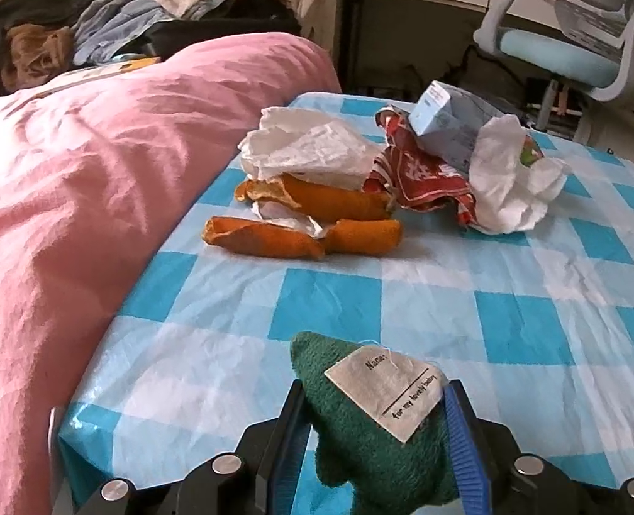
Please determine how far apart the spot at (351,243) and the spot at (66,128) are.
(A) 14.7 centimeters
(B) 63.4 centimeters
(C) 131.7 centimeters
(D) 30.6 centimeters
(D) 30.6 centimeters
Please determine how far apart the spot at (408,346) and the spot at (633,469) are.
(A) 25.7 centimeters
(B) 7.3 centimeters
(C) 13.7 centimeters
(C) 13.7 centimeters
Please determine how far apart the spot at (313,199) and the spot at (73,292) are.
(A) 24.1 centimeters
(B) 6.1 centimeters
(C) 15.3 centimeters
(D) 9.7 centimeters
(C) 15.3 centimeters
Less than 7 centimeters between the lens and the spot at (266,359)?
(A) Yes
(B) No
(B) No
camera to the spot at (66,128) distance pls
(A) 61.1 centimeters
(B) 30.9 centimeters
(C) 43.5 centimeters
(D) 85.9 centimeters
(B) 30.9 centimeters
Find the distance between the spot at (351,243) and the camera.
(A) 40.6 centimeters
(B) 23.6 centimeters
(B) 23.6 centimeters
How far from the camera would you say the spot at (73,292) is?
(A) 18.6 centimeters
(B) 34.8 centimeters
(A) 18.6 centimeters
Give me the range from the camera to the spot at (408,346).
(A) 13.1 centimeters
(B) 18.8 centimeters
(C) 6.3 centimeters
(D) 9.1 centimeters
(B) 18.8 centimeters
